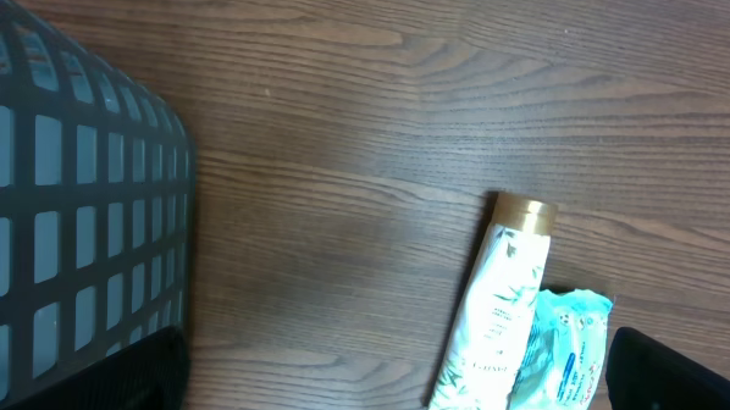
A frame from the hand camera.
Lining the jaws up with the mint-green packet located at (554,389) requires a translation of 14 cm right and 21 cm down.
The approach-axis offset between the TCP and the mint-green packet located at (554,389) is 16 cm.
